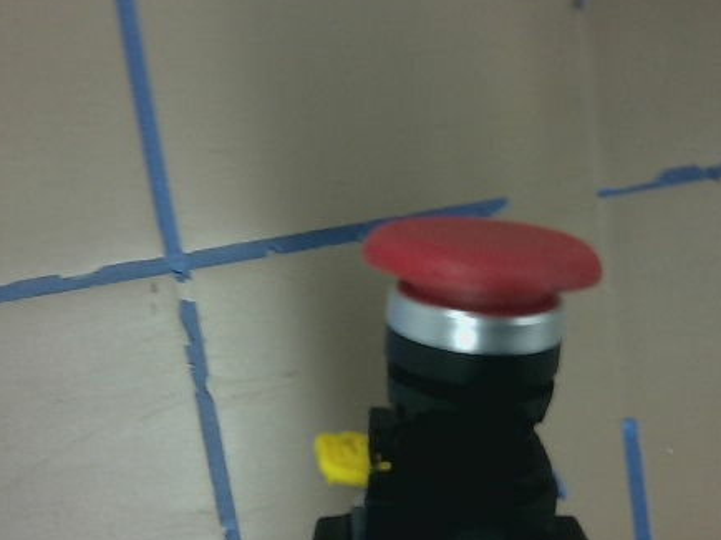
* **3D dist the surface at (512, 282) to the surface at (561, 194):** 0.311 m
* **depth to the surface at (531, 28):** 0.421 m
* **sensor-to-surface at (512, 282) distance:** 0.136 m
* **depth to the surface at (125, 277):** 0.427 m
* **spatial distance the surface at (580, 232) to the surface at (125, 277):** 0.256 m
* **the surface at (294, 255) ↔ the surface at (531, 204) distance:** 0.136 m
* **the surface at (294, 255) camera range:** 0.429 m
